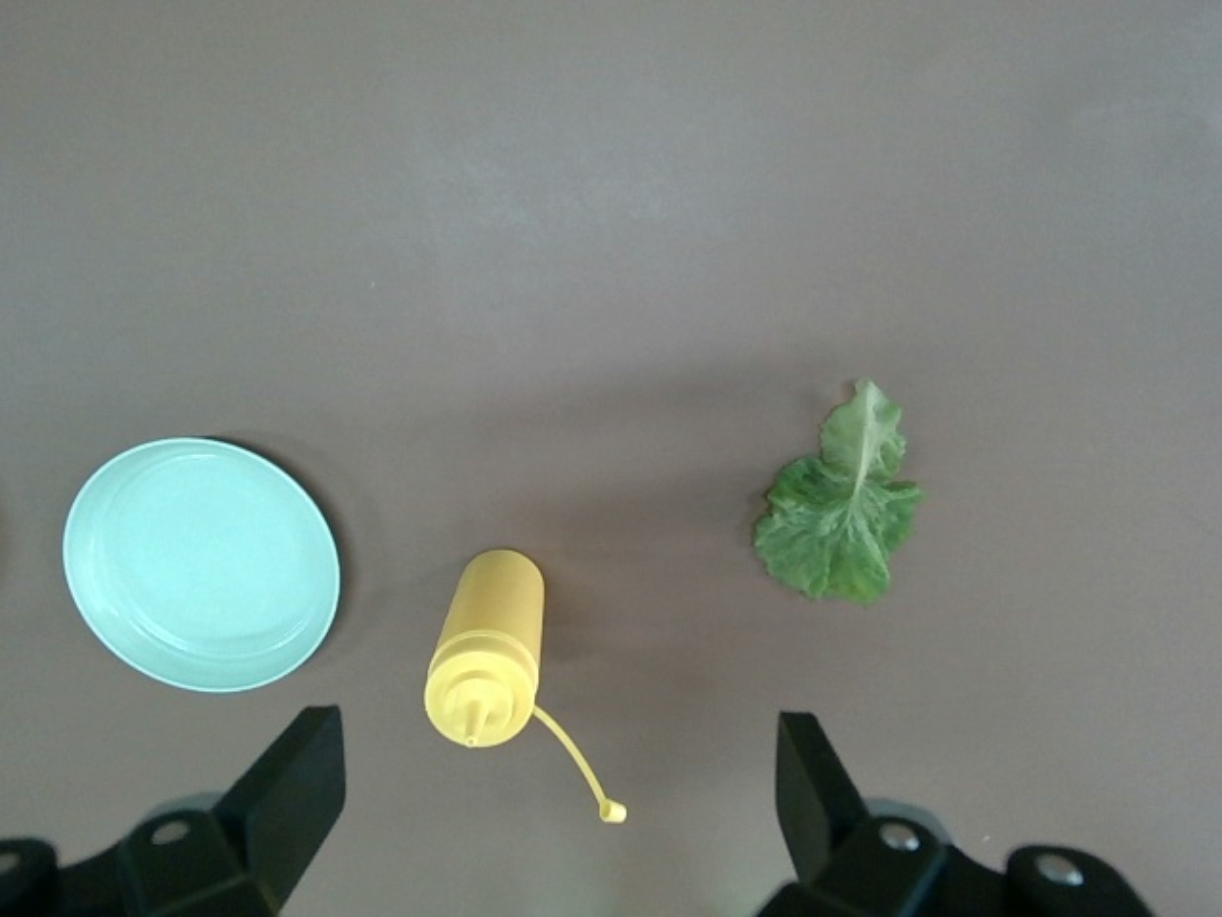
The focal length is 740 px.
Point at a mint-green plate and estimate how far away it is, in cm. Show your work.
Location: (201, 558)
Endpoints: (75, 501), (328, 627)
Size in pixels = sqrt((328 - 75)**2 + (627 - 501)**2) = 283 px
Physical size ~ 19.9 cm
Depth = focal length * physical size / size in pixels = 740 * 19.9 / 283 = 52.0 cm
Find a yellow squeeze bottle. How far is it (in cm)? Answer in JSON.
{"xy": [482, 686], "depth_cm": 40.3}
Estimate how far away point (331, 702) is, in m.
0.59
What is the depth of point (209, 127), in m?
0.49
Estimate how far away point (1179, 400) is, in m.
0.55
